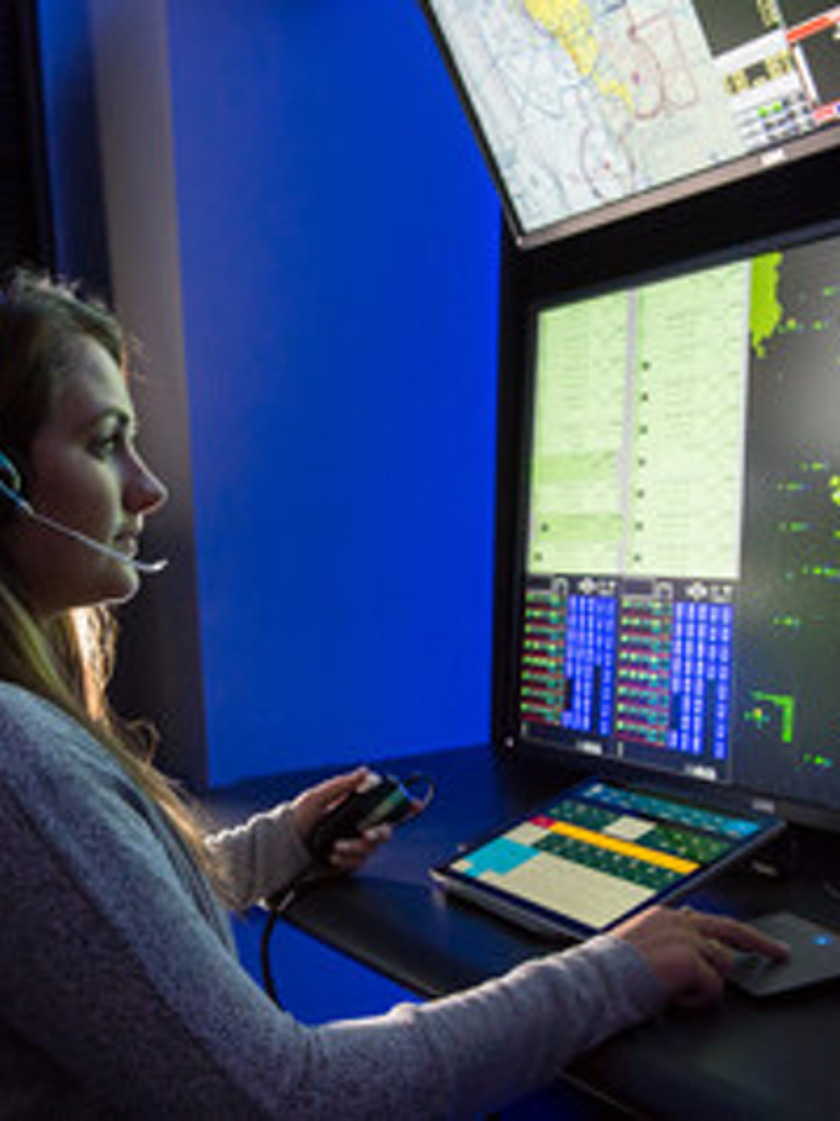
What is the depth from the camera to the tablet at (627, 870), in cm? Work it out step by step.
Edges: (431, 875), (782, 824)
Physical span across the line of sight ≈ 29.3 cm
Span in pixels = √((782 - 431)² + (875 - 824)²) = 355 px
Focal length ≈ 1130 px
Depth = focal length · physical span / span in pixels = 1130 · 29.3 / 355 = 93.3 cm
